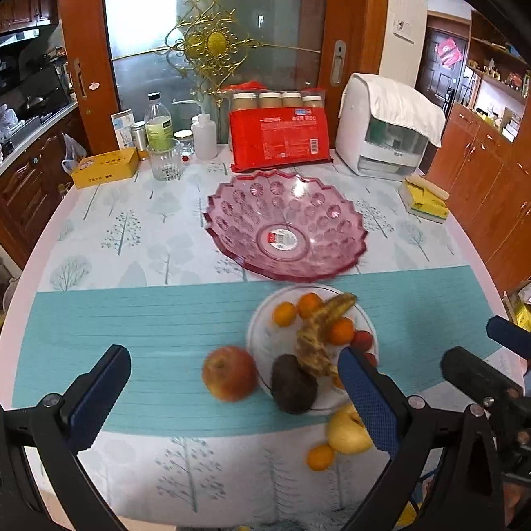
Operator: How much is the width of the red apple at x=229, y=375? Tell me briefly.
Robot: 63mm or so.
Operator: Is the red apple at x=229, y=375 nearer to the camera than the red box at x=281, y=135, or the other way round? Answer in a sentence.
Robot: The red apple is closer to the camera.
Operator: Which is closest to the camera between the yellow box at x=118, y=164 and the white appliance at x=388, y=122? Tell me briefly.
Robot: The white appliance, I think.
